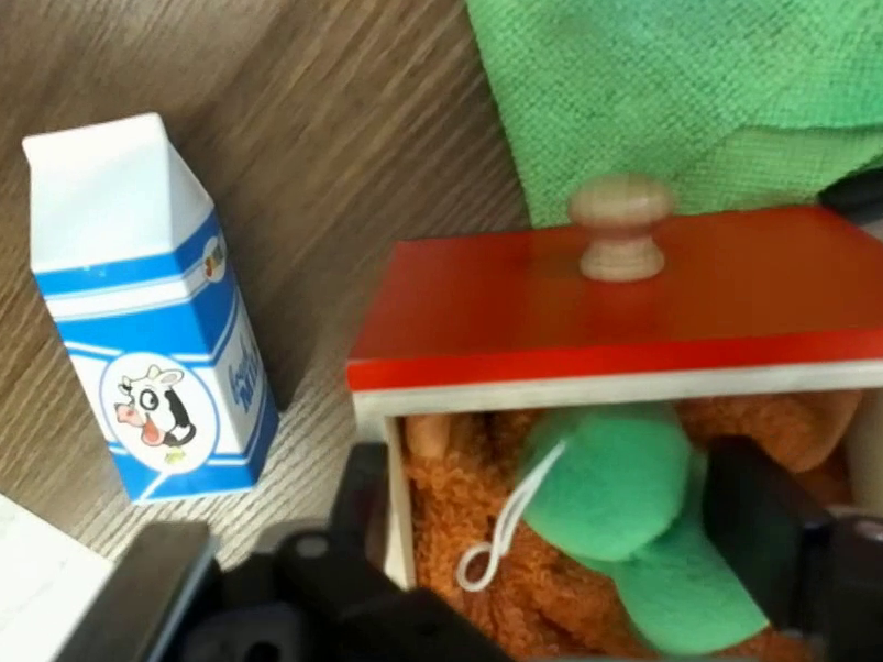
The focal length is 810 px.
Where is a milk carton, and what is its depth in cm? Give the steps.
Position in the image: (132, 265)
Edges: (87, 127), (203, 493)
Apparent span = √((203 − 87)² + (493 − 127)²) = 384 px
True span ≈ 10.4 cm
Distance = focal length × true span / apparent span = 810 × 10.4 / 384 = 21.9 cm
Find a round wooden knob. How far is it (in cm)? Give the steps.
Position in the image: (620, 202)
Edges: (621, 174), (621, 280)
Apparent span = 280 − 174 = 106 px
True span ≈ 2.3 cm
Distance = focal length × true span / apparent span = 810 × 2.3 / 106 = 17.6 cm
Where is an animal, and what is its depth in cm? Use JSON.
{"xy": [156, 411], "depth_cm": 22.4}
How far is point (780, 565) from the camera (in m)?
0.134
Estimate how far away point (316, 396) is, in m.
0.268
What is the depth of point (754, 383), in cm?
14.7
